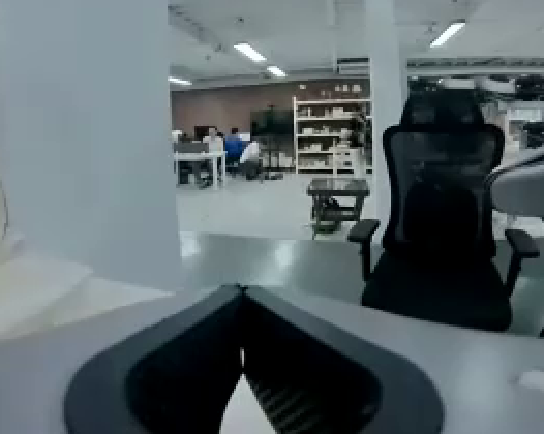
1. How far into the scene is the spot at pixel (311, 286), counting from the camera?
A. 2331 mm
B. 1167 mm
A
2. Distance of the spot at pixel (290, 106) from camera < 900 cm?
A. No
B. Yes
B
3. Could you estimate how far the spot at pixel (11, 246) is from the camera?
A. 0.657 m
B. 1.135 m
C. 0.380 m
C
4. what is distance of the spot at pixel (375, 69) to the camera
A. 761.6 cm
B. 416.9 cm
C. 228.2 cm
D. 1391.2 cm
C
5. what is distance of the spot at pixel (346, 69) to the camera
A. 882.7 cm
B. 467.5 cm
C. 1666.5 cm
B
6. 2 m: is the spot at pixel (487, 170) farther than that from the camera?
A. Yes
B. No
B
